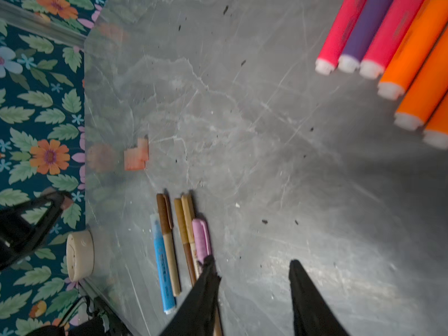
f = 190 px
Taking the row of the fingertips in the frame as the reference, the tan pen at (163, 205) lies above it.
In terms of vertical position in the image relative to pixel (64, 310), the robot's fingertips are further up.
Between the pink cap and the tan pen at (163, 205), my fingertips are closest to the pink cap.
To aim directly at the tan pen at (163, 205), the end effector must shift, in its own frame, down.
